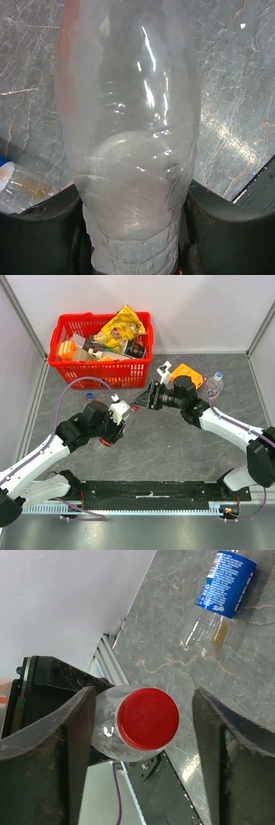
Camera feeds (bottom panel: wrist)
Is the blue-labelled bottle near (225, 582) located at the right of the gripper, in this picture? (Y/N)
Y
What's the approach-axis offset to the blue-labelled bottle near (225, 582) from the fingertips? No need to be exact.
22 cm
